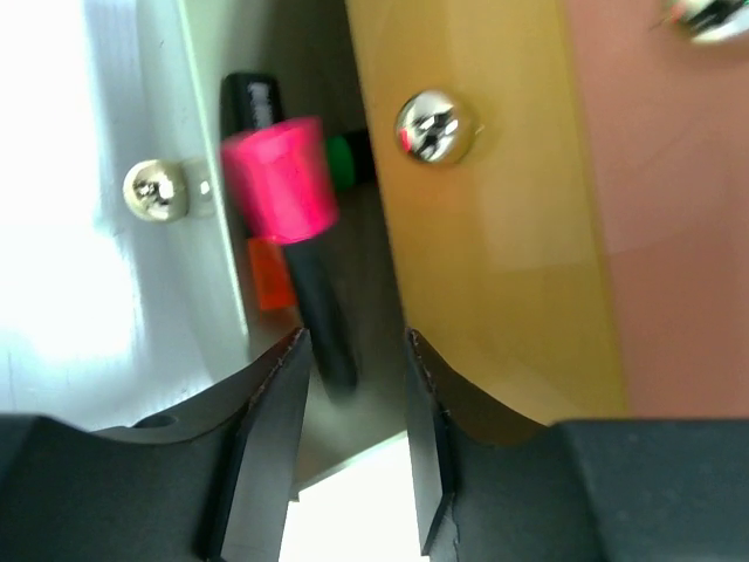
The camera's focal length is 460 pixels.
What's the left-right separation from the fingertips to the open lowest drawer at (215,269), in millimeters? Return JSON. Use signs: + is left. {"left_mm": 47}
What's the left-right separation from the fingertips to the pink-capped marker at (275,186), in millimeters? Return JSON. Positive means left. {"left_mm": 25}
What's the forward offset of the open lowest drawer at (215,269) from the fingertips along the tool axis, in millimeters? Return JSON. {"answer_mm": 19}
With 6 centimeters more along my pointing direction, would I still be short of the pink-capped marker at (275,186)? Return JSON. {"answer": false}
